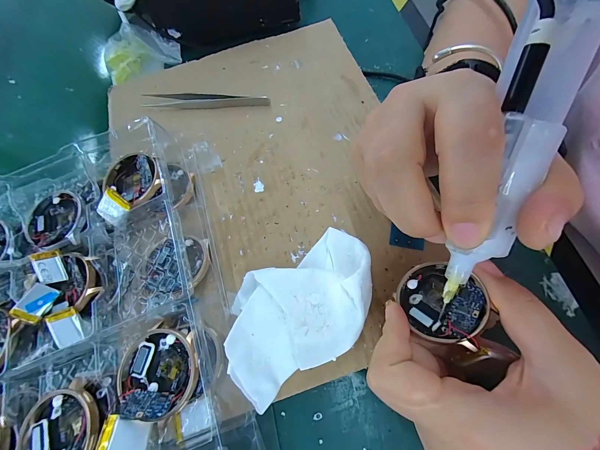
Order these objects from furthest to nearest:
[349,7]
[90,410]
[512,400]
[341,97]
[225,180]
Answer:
[349,7], [341,97], [225,180], [90,410], [512,400]

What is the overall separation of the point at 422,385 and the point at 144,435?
14.0 cm

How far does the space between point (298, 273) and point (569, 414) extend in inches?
5.31

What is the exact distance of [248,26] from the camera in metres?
0.30

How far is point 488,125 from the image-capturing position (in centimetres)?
8.7

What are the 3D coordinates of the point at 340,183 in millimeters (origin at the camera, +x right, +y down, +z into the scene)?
(32, -33, 216)

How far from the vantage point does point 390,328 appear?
5.44 inches

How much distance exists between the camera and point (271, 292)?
0.17 meters

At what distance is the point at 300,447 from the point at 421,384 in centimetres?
9.4

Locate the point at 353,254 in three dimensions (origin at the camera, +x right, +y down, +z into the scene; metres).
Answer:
(0.037, 0.020, 0.186)

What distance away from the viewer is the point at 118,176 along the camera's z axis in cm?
20.9

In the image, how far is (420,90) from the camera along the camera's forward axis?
4.68 inches

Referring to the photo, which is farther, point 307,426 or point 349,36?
point 349,36

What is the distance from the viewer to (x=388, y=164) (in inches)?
4.07

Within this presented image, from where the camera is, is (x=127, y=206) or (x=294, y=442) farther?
(x=127, y=206)

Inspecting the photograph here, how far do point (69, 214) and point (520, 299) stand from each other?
0.29 m

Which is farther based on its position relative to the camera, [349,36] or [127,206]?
[349,36]

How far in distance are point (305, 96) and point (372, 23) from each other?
5.82 inches

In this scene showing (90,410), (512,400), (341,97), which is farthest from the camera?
(341,97)

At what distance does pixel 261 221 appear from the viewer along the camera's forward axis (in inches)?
8.24

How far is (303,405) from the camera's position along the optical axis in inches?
6.63

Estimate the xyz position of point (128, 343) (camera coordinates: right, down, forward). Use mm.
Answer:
(-103, 72, 163)

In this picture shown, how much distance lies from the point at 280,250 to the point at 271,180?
0.06m
